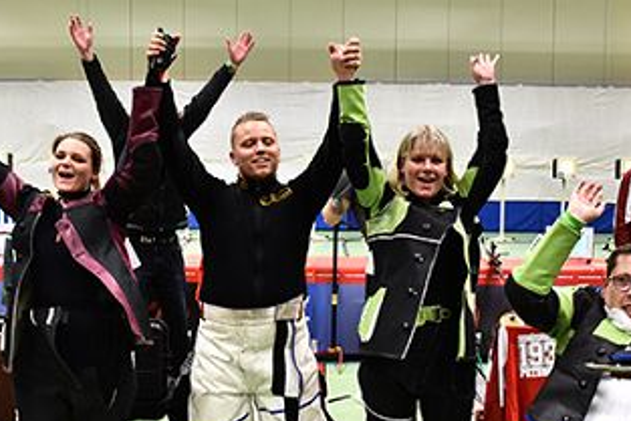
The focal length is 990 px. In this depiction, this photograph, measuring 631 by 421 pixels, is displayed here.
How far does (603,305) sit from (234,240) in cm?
112

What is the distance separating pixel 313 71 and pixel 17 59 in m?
4.70

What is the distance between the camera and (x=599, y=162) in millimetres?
14489

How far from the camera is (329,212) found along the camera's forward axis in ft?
13.5

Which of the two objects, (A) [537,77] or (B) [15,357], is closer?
(B) [15,357]

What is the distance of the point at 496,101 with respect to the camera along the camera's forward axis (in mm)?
3199

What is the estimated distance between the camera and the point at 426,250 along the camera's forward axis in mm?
2972

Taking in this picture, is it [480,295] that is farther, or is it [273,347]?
[480,295]

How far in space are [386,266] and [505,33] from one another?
43.5 feet

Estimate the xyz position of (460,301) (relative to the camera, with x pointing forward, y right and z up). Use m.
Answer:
(3.00, 0.44, -0.28)

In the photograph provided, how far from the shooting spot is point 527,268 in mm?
2647

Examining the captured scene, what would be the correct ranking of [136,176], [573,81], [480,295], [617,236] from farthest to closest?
[573,81]
[480,295]
[617,236]
[136,176]

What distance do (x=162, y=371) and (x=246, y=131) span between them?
138 centimetres

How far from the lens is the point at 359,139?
9.70 feet

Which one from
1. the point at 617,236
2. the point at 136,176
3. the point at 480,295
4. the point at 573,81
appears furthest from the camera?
the point at 573,81

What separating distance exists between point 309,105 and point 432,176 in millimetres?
11586

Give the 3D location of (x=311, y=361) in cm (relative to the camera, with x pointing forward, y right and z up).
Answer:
(314, -1, -48)

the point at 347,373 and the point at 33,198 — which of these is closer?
the point at 33,198

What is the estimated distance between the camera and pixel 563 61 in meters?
15.6

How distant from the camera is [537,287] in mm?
2645

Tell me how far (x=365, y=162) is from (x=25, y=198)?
1034mm

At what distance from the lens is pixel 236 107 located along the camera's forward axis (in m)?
14.5

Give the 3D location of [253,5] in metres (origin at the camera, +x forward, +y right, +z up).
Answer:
(15.68, -0.97, 3.22)
